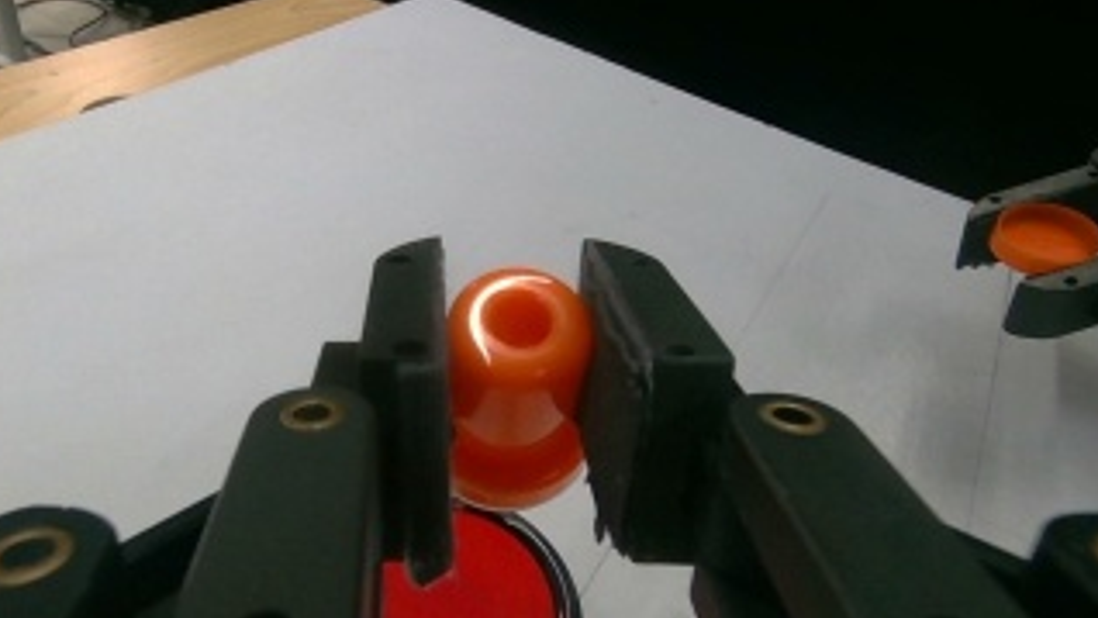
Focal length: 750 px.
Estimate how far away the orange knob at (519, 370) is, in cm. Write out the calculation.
True size ≈ 3.3 cm
Opposite edges: (519, 271), (519, 509)
Apparent size = 509 - 271 = 238 px
Distance = focal length × true size / apparent size = 750 × 3.3 / 238 = 10.4 cm
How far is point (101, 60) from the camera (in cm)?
41.2
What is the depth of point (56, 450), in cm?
20.8
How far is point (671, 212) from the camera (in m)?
0.35
